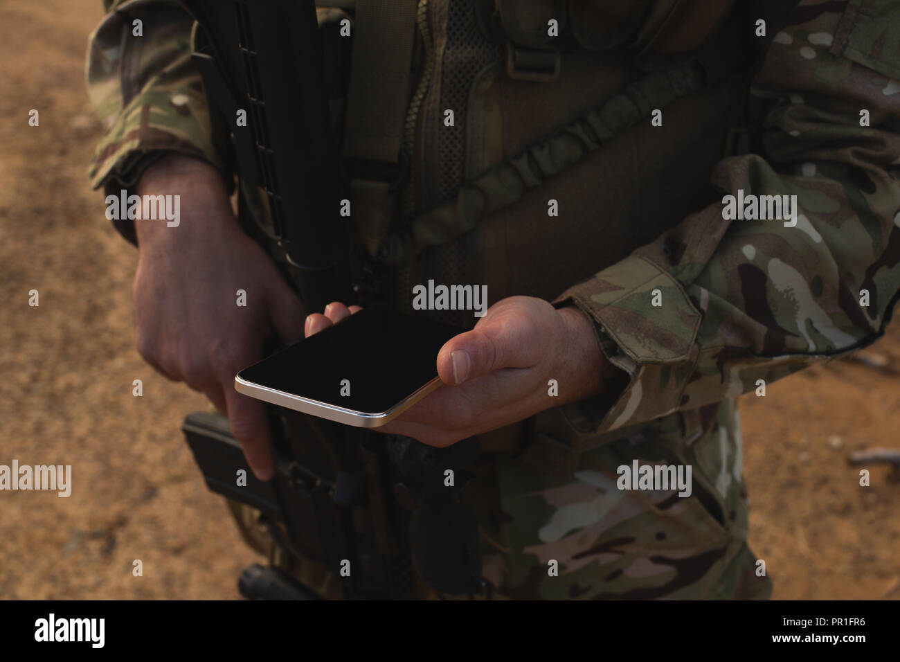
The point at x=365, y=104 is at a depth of 687 mm.
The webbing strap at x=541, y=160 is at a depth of 686 mm.
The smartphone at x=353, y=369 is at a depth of 597 mm.
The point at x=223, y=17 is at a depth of 667 mm.
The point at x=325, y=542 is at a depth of 783 mm.
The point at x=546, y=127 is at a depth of 695 mm.
